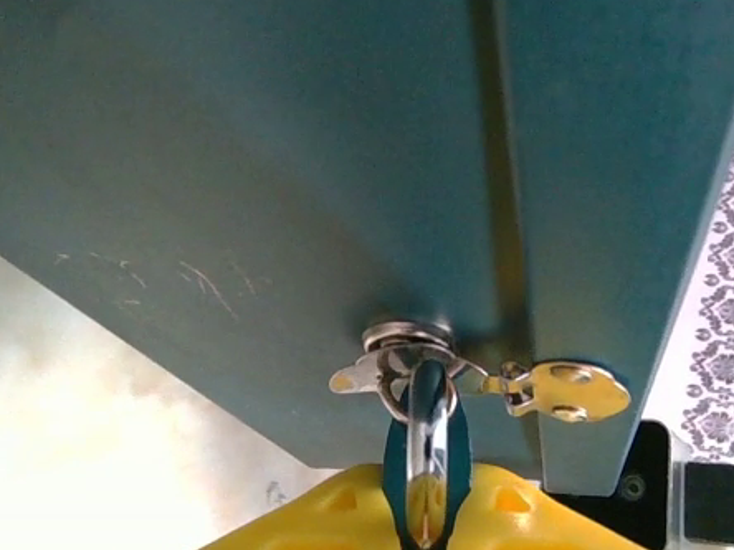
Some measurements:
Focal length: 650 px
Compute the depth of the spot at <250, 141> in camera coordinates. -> 5.3 centimeters
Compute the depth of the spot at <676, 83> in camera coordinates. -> 4.1 centimeters
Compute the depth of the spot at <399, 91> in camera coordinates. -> 4.6 centimeters
